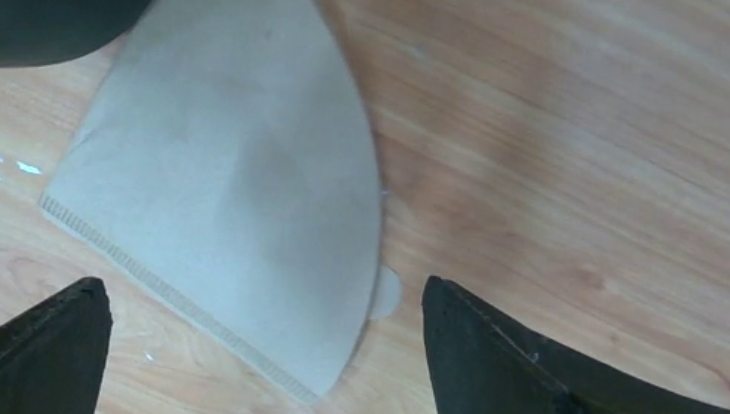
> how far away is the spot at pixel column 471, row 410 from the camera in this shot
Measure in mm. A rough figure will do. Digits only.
116
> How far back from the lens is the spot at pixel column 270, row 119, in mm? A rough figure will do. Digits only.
179
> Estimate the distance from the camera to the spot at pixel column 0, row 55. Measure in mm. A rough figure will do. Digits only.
137
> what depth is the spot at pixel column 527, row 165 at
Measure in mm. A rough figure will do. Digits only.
182
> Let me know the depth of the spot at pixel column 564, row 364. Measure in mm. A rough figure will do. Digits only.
97
